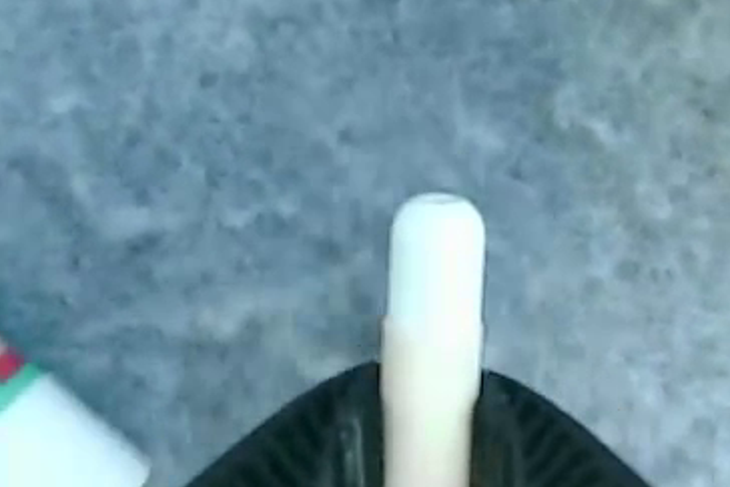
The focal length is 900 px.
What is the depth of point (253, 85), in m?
0.131
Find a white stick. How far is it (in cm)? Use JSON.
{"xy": [434, 309], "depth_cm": 11.8}
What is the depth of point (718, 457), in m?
0.141
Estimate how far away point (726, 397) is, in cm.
13.9
